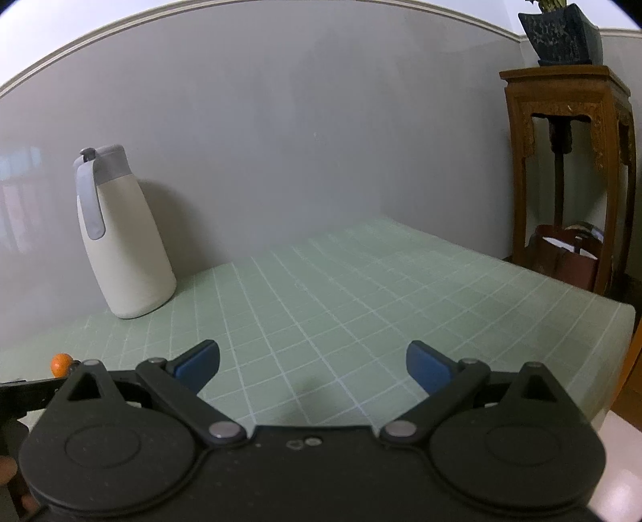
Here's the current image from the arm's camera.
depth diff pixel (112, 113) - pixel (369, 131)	-18.2 centimetres
